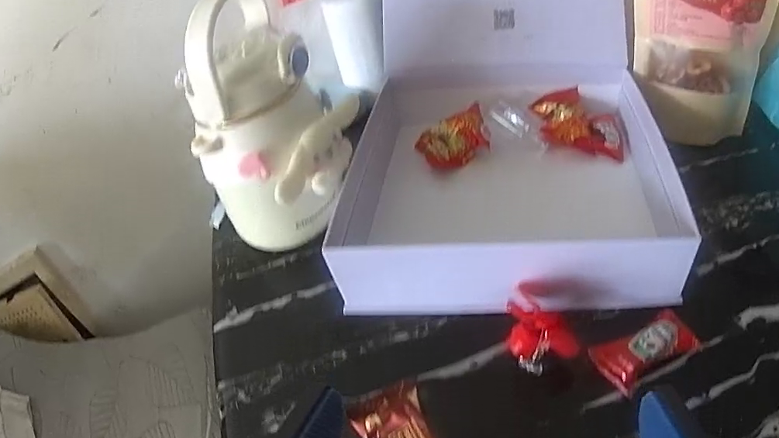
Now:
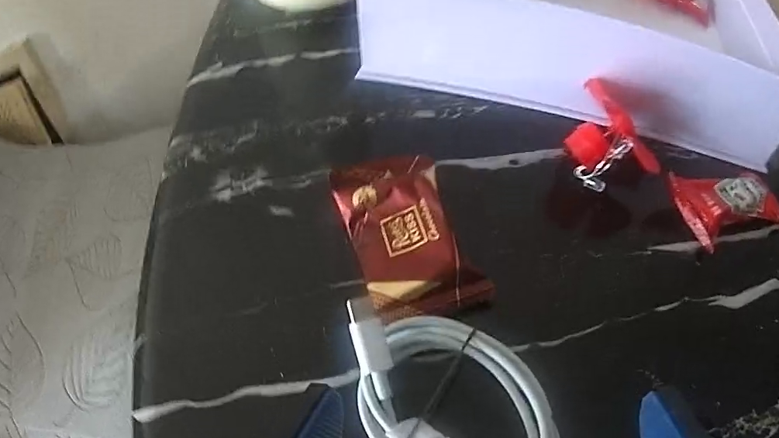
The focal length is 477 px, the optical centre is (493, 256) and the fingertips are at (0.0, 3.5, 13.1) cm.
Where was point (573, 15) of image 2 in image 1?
[487, 249]
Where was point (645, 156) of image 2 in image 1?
[565, 343]
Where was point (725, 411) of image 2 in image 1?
out of view
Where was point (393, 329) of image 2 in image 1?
out of view
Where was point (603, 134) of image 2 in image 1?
[531, 334]
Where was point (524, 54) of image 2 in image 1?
[460, 282]
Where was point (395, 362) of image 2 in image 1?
out of view
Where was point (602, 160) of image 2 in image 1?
[535, 353]
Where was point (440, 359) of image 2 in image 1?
out of view
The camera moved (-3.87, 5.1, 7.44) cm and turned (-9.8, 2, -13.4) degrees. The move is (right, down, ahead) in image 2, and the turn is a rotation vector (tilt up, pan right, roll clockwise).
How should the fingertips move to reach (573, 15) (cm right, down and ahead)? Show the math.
In image 1: (487, 249)
Lens distortion: too large to triangulate
Estimated depth ≈ 17.7 cm
Right of the camera ≈ 3.3 cm
Down from the camera ≈ -9.9 cm
Offset = (right, down, depth) - fingertips = (3.3, -9.9, 17.7) - (0.0, 3.5, 13.1) = (3.3, -13.4, 4.6) cm
Between the fingers? no
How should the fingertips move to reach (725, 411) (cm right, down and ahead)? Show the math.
In image 1: out of view, so can't triangulate
Estimated depth ≈ 15.4 cm
Right of the camera ≈ 8.6 cm
Down from the camera ≈ 5.7 cm
Offset = (right, down, depth) - fingertips = (8.6, 5.7, 15.4) - (0.0, 3.5, 13.1) = (8.6, 2.2, 2.3) cm
Between the fingers? no
